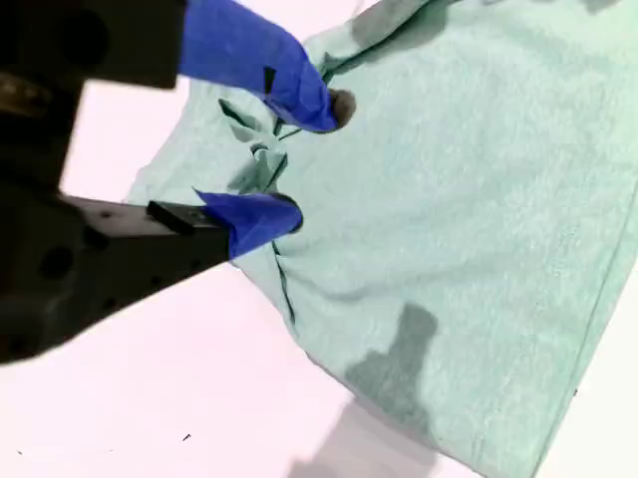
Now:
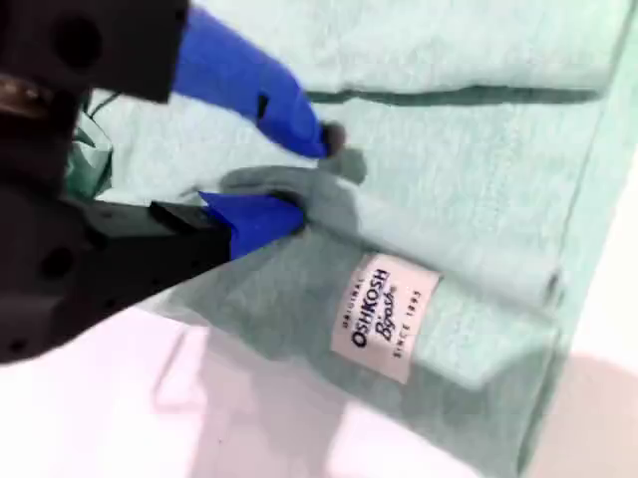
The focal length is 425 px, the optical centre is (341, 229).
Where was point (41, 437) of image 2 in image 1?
[203, 349]
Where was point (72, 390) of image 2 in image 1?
[244, 302]
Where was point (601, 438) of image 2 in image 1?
out of view
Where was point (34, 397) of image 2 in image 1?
[199, 317]
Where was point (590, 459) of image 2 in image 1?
out of view
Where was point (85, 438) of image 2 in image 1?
[256, 337]
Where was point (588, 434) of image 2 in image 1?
out of view
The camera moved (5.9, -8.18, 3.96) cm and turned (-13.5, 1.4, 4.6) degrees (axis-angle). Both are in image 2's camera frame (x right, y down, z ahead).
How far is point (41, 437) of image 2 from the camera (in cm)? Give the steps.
Same point in image 1: (203, 349)
Lens distortion: too large to triangulate
Depth by eye ~ 19.6 cm
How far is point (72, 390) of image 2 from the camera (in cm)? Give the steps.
Same point in image 1: (244, 302)
Lens distortion: too large to triangulate
Depth by eye ~ 18.5 cm
